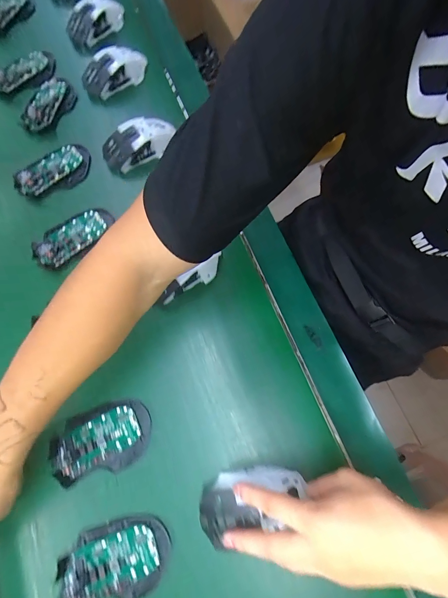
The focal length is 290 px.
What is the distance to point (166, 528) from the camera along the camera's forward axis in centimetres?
31.9

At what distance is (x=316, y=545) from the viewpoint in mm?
236

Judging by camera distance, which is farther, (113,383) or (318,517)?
(113,383)

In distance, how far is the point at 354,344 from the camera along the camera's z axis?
1.295ft

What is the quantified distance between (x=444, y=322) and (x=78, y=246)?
458mm

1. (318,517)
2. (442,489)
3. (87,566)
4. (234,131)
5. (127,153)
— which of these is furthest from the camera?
(442,489)

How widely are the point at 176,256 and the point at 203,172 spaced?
0.065m

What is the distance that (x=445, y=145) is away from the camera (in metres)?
0.186

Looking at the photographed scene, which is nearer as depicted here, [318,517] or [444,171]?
[444,171]

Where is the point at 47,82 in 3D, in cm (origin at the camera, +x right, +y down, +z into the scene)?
(-29.5, -36.1, 48.8)

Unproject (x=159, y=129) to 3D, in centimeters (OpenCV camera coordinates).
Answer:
(-9.7, -25.3, 43.7)

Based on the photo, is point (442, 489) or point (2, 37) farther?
point (442, 489)

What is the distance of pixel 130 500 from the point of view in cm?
32.6

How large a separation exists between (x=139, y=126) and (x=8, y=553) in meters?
0.558

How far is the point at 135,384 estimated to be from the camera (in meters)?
0.358

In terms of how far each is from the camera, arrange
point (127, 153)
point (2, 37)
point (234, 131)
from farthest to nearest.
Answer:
1. point (2, 37)
2. point (127, 153)
3. point (234, 131)

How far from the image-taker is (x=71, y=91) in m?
0.482

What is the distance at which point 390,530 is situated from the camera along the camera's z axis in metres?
0.223

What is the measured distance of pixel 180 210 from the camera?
0.217 meters

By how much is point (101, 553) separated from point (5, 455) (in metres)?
0.155

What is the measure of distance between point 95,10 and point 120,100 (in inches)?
5.73

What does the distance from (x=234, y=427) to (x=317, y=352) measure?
13.7 cm

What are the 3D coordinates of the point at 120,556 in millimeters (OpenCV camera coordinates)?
(-109, 270, 307)
